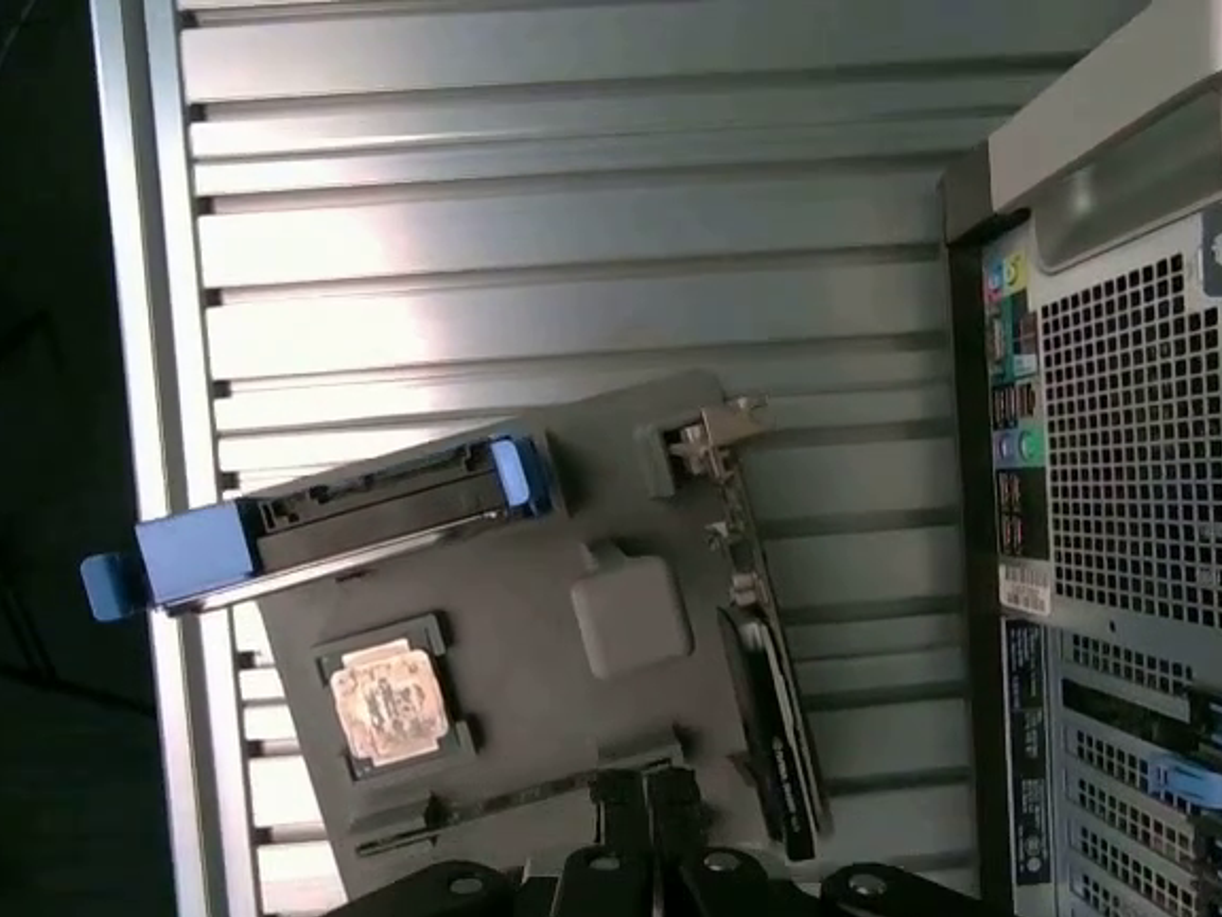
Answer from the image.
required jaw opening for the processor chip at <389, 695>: 4 cm
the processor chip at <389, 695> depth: 35 cm
